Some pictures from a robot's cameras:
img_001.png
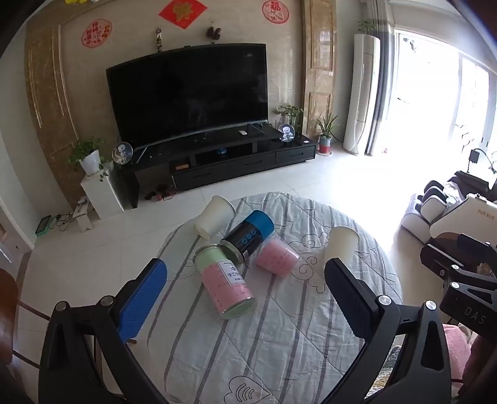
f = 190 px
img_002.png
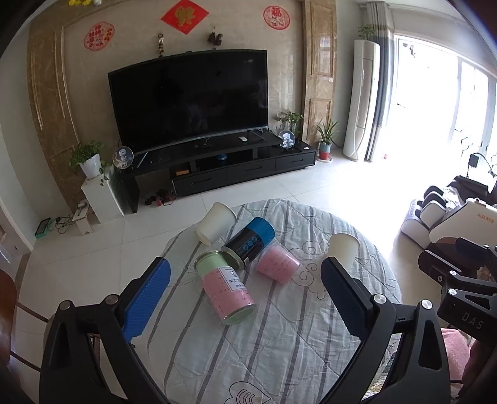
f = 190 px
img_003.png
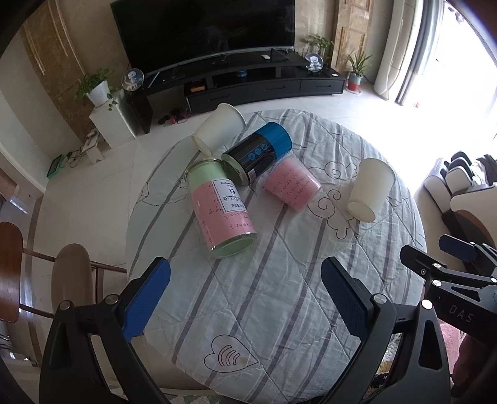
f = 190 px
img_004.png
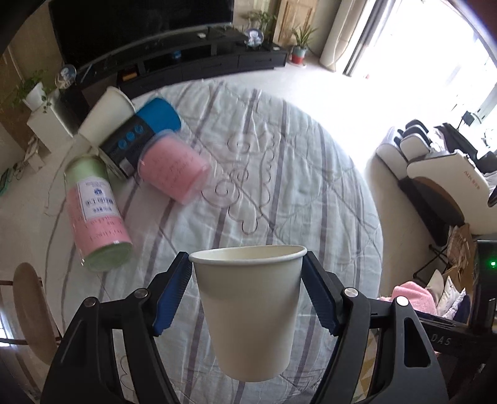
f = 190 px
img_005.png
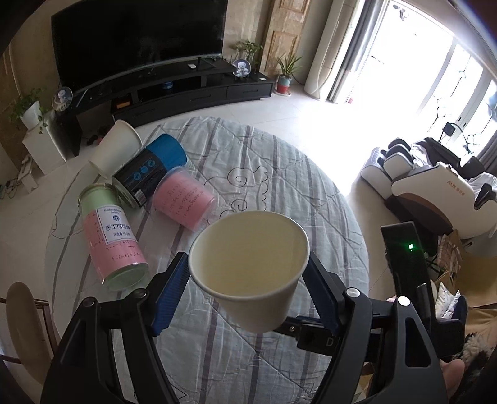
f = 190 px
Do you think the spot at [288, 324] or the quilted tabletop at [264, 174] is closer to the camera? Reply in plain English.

Looks like the spot at [288, 324].

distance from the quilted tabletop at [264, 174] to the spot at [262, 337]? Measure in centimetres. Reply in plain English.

Just about 26 centimetres.

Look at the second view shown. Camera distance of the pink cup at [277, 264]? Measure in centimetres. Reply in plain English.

I'd say 34 centimetres.

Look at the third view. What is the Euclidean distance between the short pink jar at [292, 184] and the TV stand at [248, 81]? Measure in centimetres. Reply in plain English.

It's about 152 centimetres.

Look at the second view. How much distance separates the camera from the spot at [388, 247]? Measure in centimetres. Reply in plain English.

About 120 centimetres from the camera.

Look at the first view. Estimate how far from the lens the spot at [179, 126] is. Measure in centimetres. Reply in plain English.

I'd say 157 centimetres.

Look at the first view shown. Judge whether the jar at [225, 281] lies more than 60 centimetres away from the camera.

No

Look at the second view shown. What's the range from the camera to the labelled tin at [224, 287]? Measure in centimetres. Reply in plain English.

Approximately 30 centimetres.

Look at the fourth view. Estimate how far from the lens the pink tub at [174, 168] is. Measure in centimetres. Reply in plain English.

Somewhere near 19 centimetres.

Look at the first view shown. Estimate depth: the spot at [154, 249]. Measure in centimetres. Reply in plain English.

Around 128 centimetres.

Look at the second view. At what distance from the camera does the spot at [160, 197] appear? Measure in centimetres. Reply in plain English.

I'd estimate 175 centimetres.

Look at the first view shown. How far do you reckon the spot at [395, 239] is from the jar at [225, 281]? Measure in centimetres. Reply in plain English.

Just about 159 centimetres.

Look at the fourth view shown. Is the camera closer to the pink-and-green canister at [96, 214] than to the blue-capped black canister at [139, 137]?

Yes

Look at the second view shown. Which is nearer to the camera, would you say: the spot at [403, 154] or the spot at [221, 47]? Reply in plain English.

The spot at [221, 47] is the nearer one.

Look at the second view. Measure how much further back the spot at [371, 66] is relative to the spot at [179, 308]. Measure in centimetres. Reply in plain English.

Just about 118 centimetres.

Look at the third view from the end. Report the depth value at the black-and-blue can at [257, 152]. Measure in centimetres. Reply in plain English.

It's 28 centimetres away.

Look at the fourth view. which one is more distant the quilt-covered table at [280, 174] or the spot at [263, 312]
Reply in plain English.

It's the quilt-covered table at [280, 174].

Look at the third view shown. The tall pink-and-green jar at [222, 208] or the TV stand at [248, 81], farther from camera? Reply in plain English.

The TV stand sits farther back.

